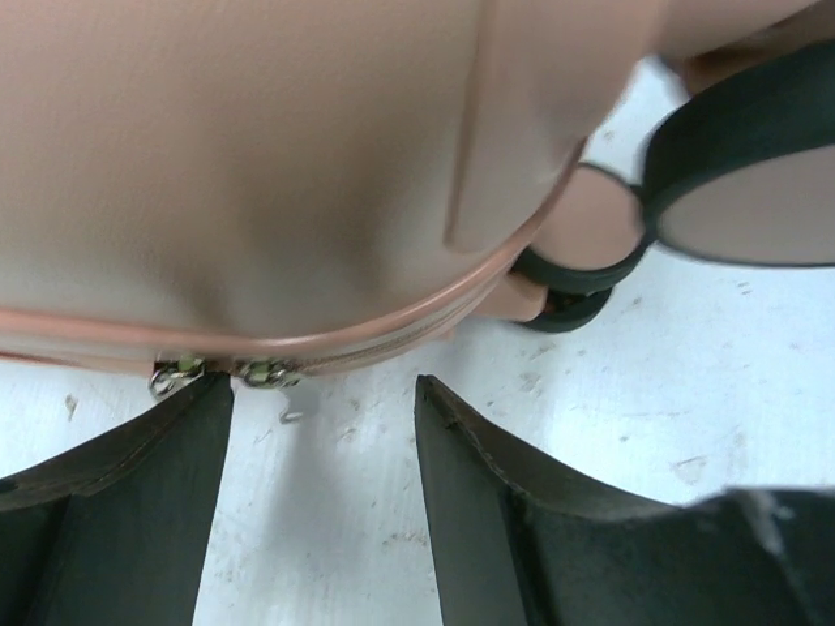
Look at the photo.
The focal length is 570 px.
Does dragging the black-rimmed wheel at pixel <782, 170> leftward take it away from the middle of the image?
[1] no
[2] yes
1

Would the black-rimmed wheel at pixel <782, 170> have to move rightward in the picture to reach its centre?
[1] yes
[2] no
2

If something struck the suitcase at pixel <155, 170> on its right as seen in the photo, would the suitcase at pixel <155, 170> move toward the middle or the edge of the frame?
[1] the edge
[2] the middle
1

